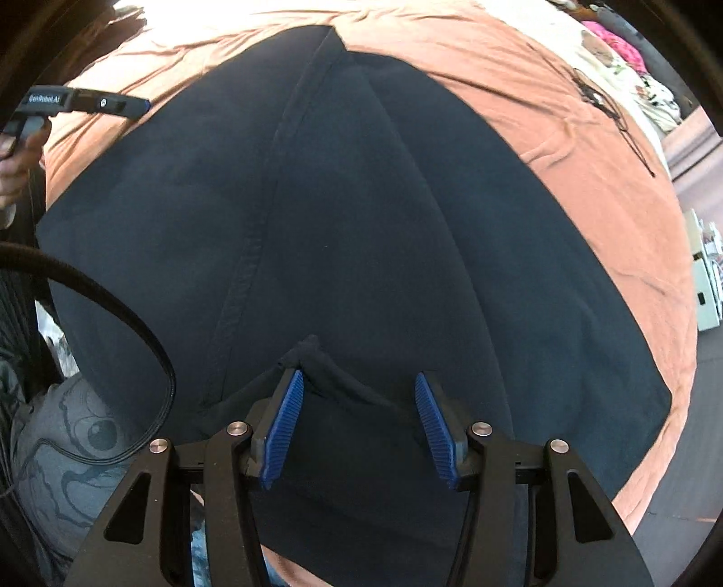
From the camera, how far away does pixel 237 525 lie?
0.129ft

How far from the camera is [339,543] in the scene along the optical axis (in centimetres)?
10.3
